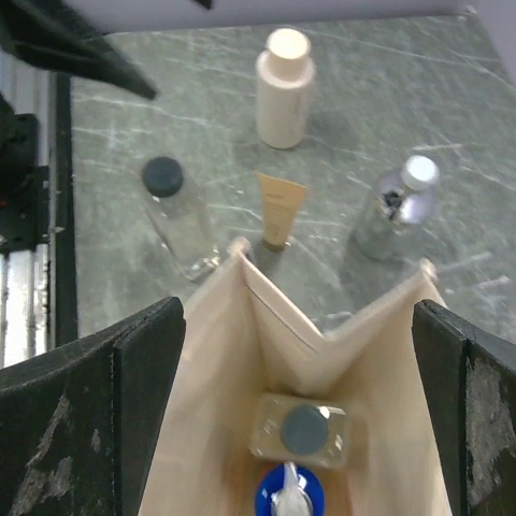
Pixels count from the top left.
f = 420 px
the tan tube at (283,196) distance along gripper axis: 246 millimeters
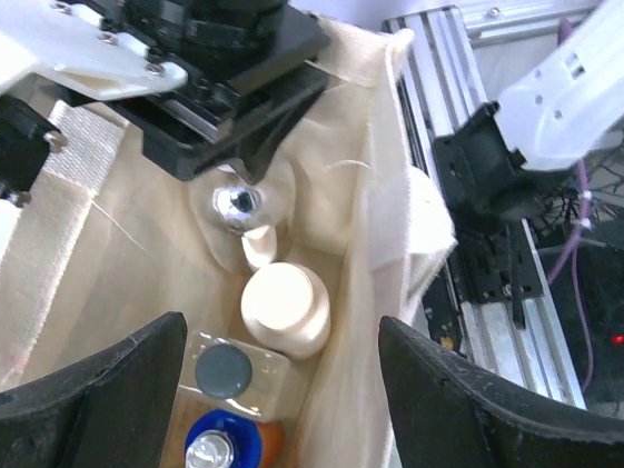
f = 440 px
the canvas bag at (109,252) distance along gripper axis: 74 millimeters
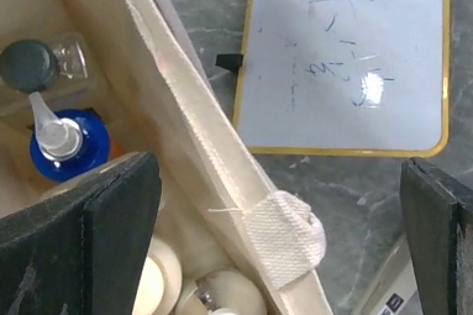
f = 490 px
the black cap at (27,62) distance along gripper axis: 142 millimeters
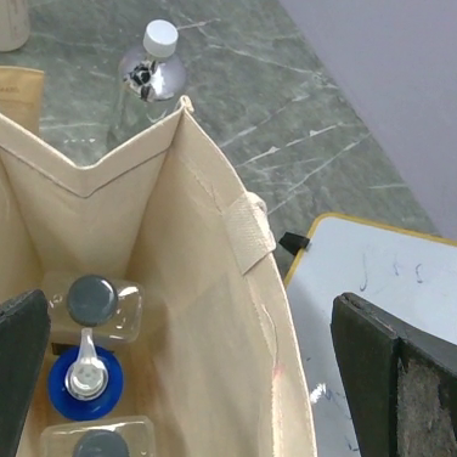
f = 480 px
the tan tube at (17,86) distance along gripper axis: 307 millimeters
